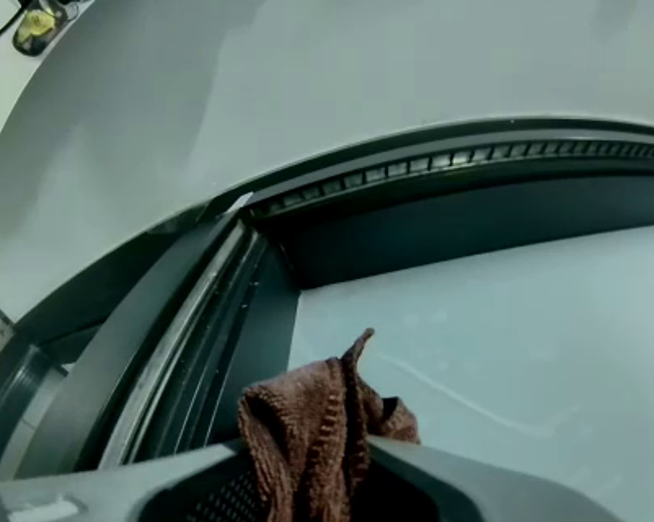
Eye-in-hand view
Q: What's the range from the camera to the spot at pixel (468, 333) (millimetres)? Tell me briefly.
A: The estimated depth of the spot at pixel (468, 333) from the camera is 137 mm.
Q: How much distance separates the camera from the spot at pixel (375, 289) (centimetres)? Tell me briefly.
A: Seen from the camera, the spot at pixel (375, 289) lies at a depth of 19.6 cm.
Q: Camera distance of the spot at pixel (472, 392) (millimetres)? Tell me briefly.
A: The spot at pixel (472, 392) appears at a camera distance of 107 mm.
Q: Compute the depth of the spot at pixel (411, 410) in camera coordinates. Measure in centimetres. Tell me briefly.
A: The depth of the spot at pixel (411, 410) is 10.9 cm.
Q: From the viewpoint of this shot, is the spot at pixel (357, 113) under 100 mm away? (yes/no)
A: No.
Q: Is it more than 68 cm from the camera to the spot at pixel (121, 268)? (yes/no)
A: No.
